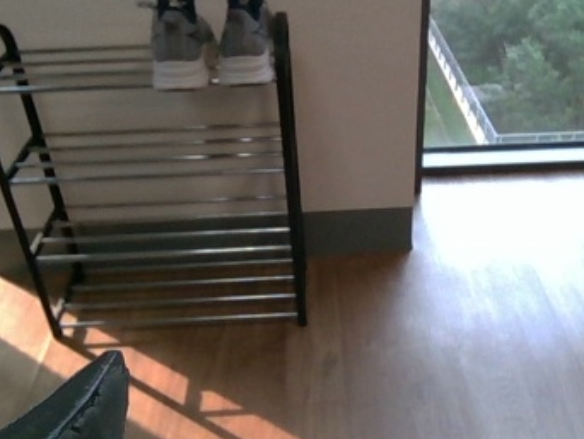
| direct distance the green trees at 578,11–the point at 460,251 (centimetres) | 65 |
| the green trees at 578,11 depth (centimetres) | 152 |
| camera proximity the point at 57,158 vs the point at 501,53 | point at 57,158 |
